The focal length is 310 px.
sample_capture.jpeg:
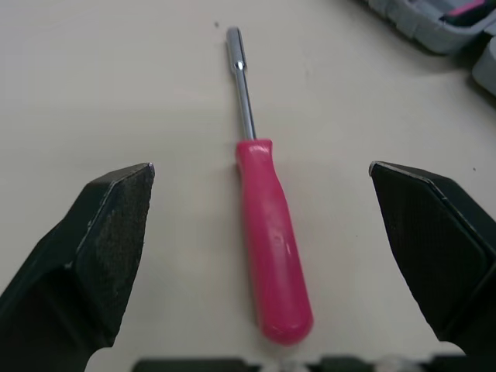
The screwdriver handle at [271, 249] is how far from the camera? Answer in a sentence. The picture puts the screwdriver handle at [271, 249] at a depth of 5.0 in.
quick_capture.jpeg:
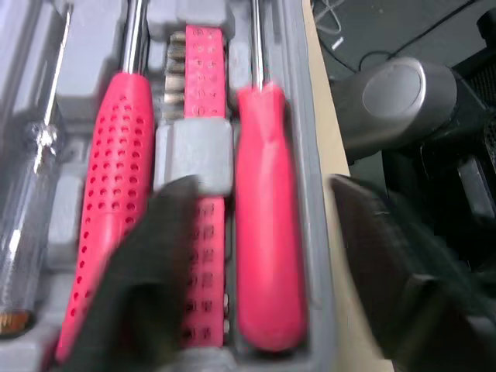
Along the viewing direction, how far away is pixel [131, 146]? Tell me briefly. The distance between the lens and pixel [131, 146] is 4.2 in.
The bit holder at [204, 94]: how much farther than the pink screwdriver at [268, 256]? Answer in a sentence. The distance from the camera to the bit holder at [204, 94] minus the distance to the pink screwdriver at [268, 256] comes out to 1.3 in.
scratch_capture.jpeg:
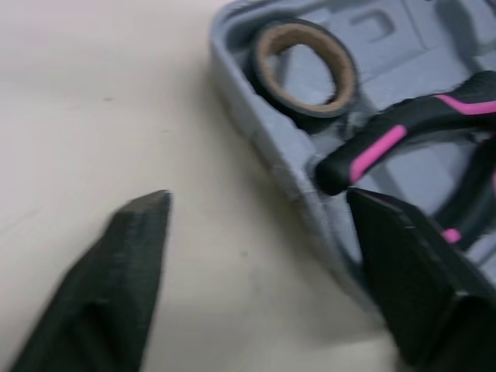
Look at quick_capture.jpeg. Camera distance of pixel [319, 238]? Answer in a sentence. The estimated depth of pixel [319, 238] from the camera is 3.6 in.
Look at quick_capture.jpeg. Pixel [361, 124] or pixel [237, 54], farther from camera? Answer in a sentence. Between pixel [361, 124] and pixel [237, 54], the greater distance from the camera belongs to pixel [361, 124].
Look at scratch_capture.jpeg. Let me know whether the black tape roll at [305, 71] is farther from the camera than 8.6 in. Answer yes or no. No.
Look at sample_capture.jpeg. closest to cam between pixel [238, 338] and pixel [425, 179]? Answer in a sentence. Of pixel [238, 338] and pixel [425, 179], the one in front from the camera's view is pixel [425, 179].
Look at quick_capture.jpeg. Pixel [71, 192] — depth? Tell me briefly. From the lens, pixel [71, 192] is about 4.2 in away.
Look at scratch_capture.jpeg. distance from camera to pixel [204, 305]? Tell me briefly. Judging by eye, pixel [204, 305] is 3.9 in from the camera.
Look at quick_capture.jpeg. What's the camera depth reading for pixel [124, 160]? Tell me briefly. Pixel [124, 160] has a depth from the camera of 4.1 in.
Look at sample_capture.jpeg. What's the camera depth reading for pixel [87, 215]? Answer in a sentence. The distance from the camera to pixel [87, 215] comes out to 2.4 in.
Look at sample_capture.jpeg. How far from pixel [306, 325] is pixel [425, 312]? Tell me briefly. The Euclidean distance from pixel [425, 312] to pixel [306, 325] measures 2.1 in.
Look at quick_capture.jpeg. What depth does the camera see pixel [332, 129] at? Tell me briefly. Looking through the camera, pixel [332, 129] is about 5.4 in away.
